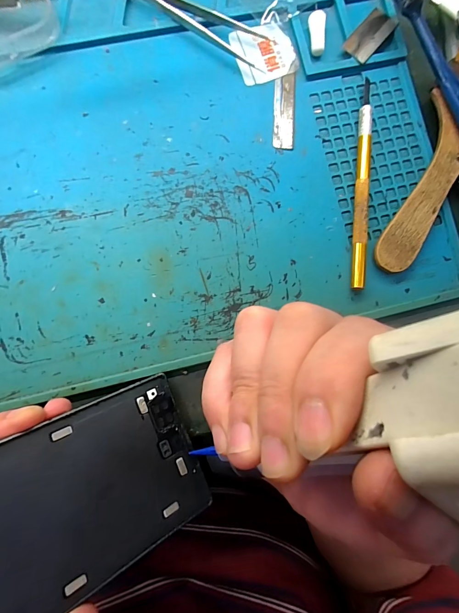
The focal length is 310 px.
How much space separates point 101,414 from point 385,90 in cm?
26.4

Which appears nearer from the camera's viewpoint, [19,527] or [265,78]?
[19,527]

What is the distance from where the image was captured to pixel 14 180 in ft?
0.61

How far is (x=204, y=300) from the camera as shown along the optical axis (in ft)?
0.62

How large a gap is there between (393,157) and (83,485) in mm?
257

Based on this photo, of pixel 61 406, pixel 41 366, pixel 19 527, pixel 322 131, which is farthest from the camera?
pixel 322 131

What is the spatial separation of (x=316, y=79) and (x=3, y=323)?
245 mm

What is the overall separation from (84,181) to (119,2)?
11.5 cm

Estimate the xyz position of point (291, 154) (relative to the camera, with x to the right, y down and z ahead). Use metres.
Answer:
(0.040, -0.097, 0.199)

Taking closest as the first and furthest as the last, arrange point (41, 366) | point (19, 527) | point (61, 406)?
point (19, 527) < point (61, 406) < point (41, 366)

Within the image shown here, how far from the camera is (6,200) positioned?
18.6 cm

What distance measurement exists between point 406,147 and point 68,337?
24.4 centimetres

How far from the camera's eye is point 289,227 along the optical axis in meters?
0.20

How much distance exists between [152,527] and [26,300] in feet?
0.46

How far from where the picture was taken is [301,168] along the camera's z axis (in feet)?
0.65

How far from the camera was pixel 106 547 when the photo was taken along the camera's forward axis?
14.3 centimetres

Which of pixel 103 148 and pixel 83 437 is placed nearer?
pixel 83 437

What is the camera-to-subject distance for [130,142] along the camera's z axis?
0.19 meters

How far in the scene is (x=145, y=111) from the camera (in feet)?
0.64

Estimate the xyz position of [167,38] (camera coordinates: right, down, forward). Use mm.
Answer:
(-39, -169, 198)

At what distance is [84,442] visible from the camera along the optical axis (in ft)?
0.50

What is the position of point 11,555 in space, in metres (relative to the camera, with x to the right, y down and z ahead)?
(-0.089, 0.102, 0.128)

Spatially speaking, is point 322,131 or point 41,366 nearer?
point 41,366
